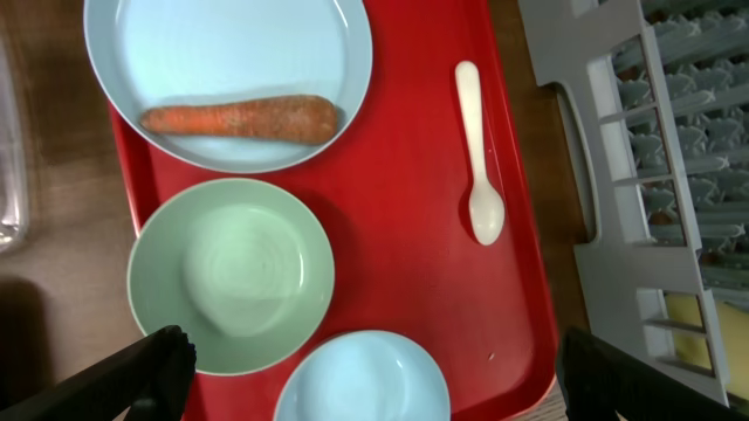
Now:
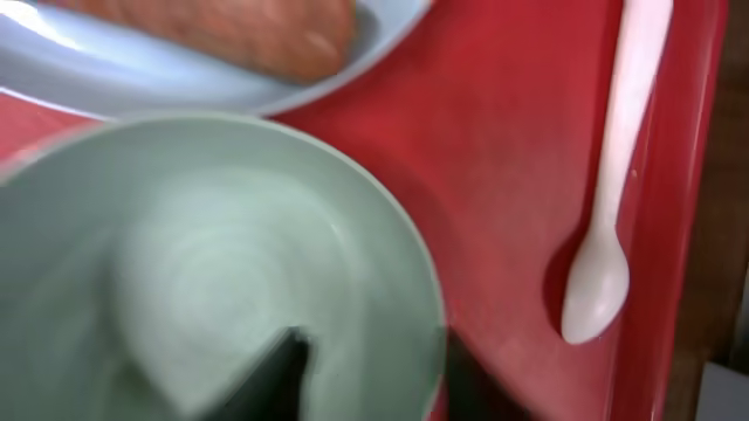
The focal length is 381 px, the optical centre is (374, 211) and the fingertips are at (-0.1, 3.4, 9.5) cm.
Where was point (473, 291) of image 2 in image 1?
[423, 228]
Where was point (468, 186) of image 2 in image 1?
[406, 177]
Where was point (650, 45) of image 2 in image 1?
[472, 90]
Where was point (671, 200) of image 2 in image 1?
[509, 159]
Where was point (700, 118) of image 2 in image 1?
[509, 119]
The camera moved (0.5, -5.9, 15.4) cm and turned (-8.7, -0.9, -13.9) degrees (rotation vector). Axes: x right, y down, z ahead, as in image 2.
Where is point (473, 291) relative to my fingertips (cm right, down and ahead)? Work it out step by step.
Same point in image 1: (423, 228)
Lens distortion: small
With the camera's turn undone = (423, 228) rotated by (8.7, 0.9, 13.9) degrees = (431, 183)
Parallax in y = 183 − 291 = -108 px
Pixels from centre = 183 − 211 = -28 px
Depth = (focal length × move down − pixels from centre × move ahead) / parallax = (381 × (-5.9) − (-28) × 15.4) / (-108) = (-2247.9 − (-431.2)) / (-108) = -1816.7 / (-108) = 16.8 cm
Right of the camera = (x − centre x) × depth / focal length = (473 − 374) × 16.8 / 381 = 4.4 cm
Down from the camera = (y − centre y) × depth / focal length = (291 − 211) × 16.8 / 381 = 3.5 cm
Offset = (right, down, depth) − fingertips = (4.4, 3.5, 16.8) − (-0.1, 3.4, 9.5) = (4.5, 0.1, 7.3) cm
Would closing now pinch that exact spot? no
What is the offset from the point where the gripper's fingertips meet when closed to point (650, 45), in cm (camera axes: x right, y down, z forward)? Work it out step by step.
Same point in image 1: (472, 90)
Lens distortion: small
With the camera's turn undone = (472, 90) rotated by (8.7, 0.9, 13.9) degrees = (519, 53)
Parallax in x = 519 − 650 = -131 px
Pixels from centre = 519 − 374 = 145 px
Depth = (focal length × move right − pixels from centre × move ahead) / parallax = (381 × 0.5 − 145 × 15.4) / (-131) = (190.5 − 2233) / (-131) = -2042.5 / (-131) = 15.6 cm
Right of the camera ≈ 11.5 cm
Down from the camera ≈ -6.9 cm
Offset = (right, down, depth) − fingertips = (11.5, -6.9, 15.6) − (-0.1, 3.4, 9.5) = (11.6, -10.3, 6.1) cm
Would closing now pinch that exact spot? no
